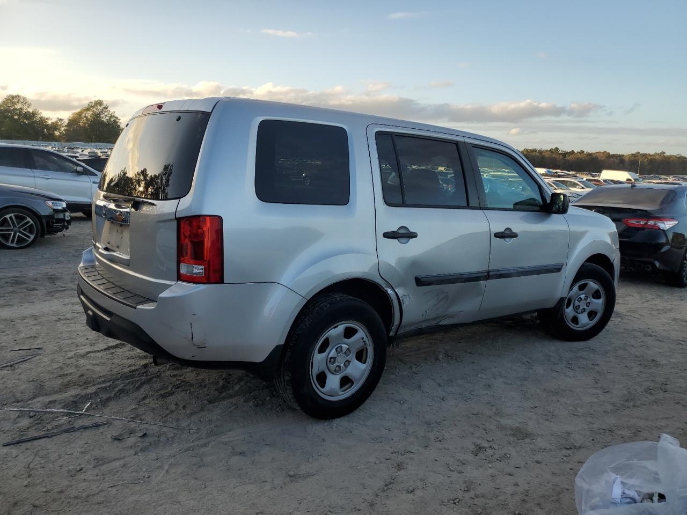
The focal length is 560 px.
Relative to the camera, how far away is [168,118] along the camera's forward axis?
10.9 feet

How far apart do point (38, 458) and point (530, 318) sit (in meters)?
4.88

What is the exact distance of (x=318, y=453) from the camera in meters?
3.14

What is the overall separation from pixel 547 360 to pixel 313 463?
2632mm

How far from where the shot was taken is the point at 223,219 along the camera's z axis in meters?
2.91

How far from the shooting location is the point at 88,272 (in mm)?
3795

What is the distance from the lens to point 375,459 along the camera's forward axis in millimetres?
3096

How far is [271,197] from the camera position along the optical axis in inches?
122

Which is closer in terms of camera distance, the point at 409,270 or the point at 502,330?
the point at 409,270

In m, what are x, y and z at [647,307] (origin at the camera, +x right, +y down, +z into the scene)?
(3.84, 0.63, 7.05)

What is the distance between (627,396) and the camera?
13.5ft

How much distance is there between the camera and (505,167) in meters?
4.66

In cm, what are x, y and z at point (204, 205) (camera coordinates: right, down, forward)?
(-72, -27, 289)

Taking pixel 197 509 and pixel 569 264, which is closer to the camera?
pixel 197 509

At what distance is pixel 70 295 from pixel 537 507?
213 inches

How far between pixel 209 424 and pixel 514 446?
1.83 meters

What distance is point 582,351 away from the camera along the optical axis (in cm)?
511

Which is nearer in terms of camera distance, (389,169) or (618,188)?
(389,169)

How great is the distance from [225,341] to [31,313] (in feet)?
11.3

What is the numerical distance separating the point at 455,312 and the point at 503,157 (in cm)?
142

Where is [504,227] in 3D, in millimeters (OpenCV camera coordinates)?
(1256, -233, 4359)

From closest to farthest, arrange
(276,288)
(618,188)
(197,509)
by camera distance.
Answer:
(197,509)
(276,288)
(618,188)

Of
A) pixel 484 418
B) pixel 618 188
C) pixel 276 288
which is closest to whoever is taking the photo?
pixel 276 288
